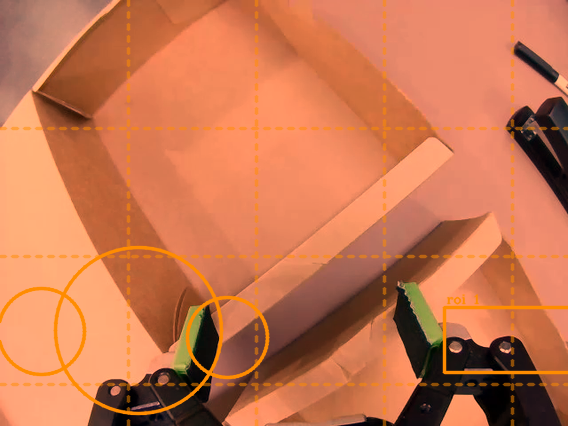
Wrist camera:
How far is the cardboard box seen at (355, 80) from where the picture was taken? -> roughly 19.1 centimeters
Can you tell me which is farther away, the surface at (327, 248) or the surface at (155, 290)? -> the surface at (155, 290)
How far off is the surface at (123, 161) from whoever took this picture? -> roughly 26.0 centimeters
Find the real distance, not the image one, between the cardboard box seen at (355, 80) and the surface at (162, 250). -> roughly 18.9 centimeters
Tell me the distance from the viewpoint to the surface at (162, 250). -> roughly 24.1 centimeters
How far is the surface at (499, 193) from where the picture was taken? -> roughly 22.0 centimeters
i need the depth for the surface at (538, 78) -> roughly 21.9 centimeters
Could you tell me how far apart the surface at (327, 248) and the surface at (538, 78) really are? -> roughly 27.9 centimeters
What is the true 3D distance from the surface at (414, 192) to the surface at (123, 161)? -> roughly 24.6 centimeters
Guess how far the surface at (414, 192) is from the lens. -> roughly 22.9 centimeters
